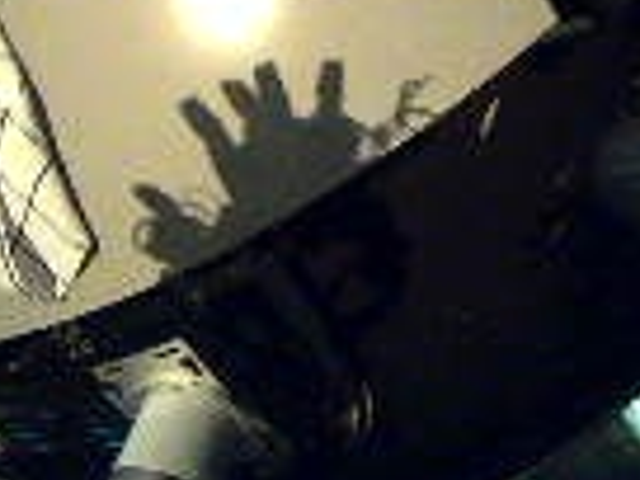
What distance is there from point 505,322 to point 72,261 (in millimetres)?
1572

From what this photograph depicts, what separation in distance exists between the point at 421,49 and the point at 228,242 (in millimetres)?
223

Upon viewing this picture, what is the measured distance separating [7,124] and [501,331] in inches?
66.36

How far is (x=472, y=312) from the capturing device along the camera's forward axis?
144.6 centimetres

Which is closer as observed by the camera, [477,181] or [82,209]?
[82,209]

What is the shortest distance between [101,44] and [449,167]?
1163 mm

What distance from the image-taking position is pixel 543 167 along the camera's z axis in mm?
1269

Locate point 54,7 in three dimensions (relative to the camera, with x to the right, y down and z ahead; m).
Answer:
(-0.240, -0.166, 0.215)

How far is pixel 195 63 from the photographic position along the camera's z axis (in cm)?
24.3

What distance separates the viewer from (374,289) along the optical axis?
1.327m

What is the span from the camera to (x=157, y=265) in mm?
303

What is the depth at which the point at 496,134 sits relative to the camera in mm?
1188

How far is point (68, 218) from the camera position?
0.878ft

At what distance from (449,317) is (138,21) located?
4.744 feet

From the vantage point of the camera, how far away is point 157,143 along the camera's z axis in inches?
10.42

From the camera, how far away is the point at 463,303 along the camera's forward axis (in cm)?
142.2

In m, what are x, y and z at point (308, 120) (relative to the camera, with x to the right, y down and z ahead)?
(-0.009, -0.090, 0.266)

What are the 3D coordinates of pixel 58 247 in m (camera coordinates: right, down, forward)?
(-0.215, 0.031, 0.278)

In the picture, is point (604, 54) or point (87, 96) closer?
point (87, 96)

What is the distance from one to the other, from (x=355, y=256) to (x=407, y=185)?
0.293 meters
